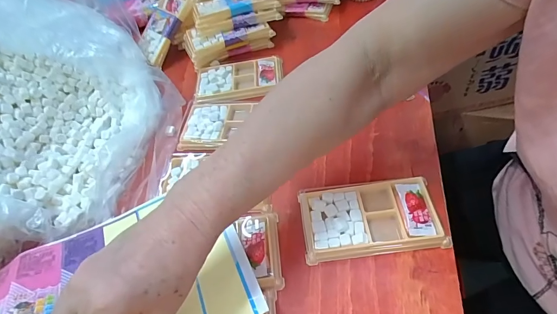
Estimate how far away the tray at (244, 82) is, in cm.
50.5
